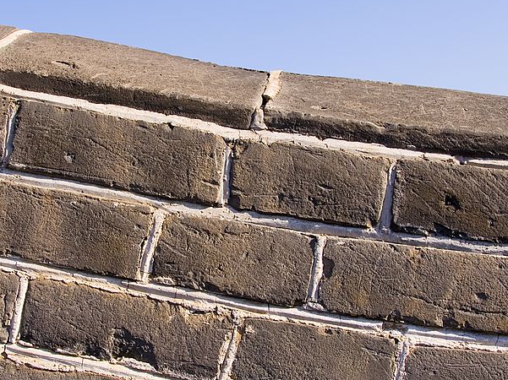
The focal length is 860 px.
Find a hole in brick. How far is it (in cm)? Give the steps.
Position in the image: (132, 347)
Endpoints: (112, 337), (155, 360)
Apparent size = √((155 − 112)² + (360 − 337)²) = 49 px
Real size ≈ 6.1 cm
Distance = focal length × real size / apparent size = 860 × 6.1 / 49 = 107.1 cm
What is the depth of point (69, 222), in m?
1.077
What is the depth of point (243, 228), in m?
1.071
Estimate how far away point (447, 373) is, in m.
1.057
